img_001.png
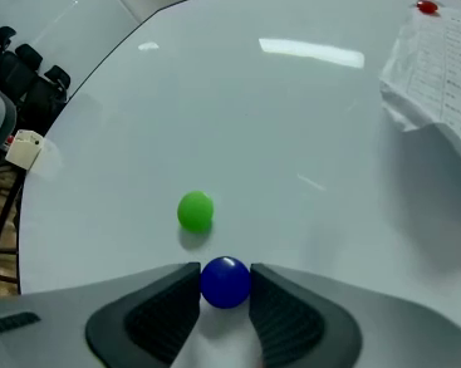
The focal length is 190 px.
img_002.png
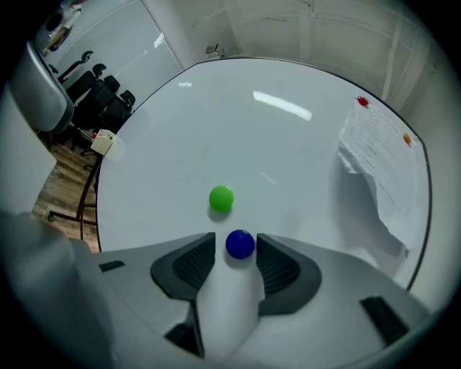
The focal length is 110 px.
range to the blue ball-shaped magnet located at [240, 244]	9 cm
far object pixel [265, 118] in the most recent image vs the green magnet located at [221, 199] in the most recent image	pixel [265, 118] in the most recent image
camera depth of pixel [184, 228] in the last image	13 cm
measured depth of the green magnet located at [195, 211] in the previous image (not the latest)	13 cm
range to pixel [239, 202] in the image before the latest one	13 cm
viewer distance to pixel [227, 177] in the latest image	14 cm
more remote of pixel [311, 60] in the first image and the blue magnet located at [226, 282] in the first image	pixel [311, 60] in the first image
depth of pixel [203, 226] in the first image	13 cm
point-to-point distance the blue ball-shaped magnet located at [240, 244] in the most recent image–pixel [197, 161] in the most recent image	13 cm
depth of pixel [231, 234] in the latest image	10 cm
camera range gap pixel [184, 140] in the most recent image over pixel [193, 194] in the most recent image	4 cm
